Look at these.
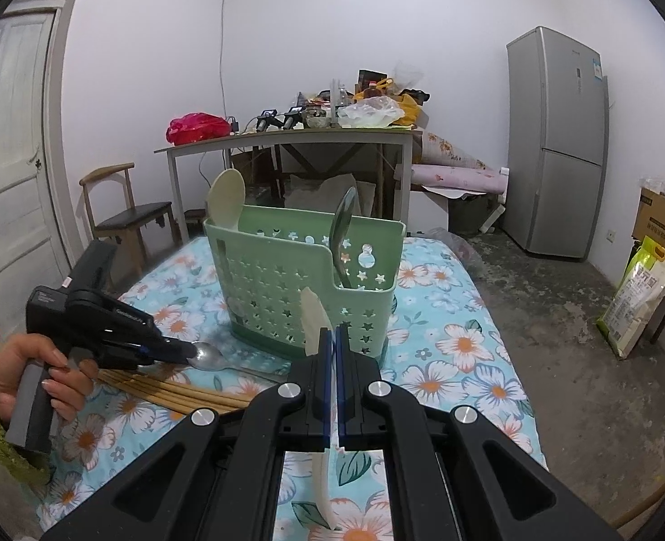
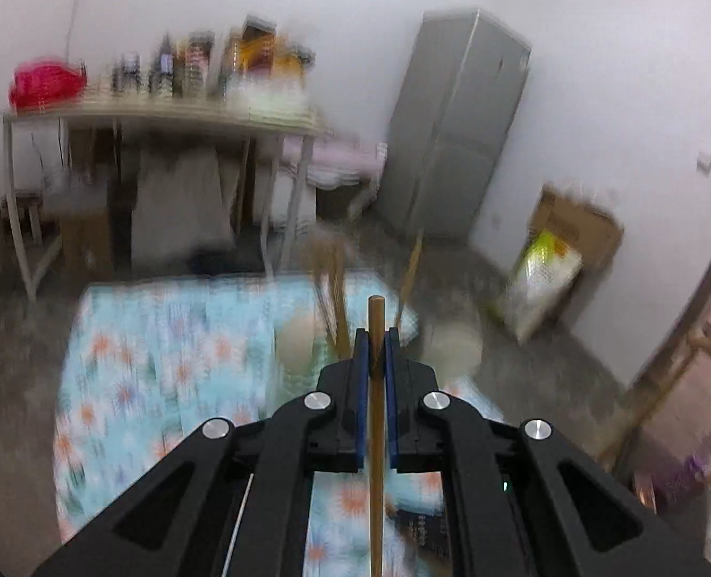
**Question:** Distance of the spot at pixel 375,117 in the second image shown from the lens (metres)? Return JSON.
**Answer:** {"answer_m": 2.158}

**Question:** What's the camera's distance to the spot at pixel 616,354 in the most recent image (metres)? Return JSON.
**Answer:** {"answer_m": 1.397}

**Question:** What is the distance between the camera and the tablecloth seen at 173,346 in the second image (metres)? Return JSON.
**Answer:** {"answer_m": 0.376}

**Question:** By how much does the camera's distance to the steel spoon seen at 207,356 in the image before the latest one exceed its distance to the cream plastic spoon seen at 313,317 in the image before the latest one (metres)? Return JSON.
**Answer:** {"answer_m": 0.115}

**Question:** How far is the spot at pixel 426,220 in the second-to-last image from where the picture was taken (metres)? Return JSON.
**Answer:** {"answer_m": 1.735}

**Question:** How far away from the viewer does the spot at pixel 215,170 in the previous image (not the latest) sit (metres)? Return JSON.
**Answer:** {"answer_m": 1.860}

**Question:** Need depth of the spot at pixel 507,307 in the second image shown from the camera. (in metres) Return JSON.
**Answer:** {"answer_m": 1.533}

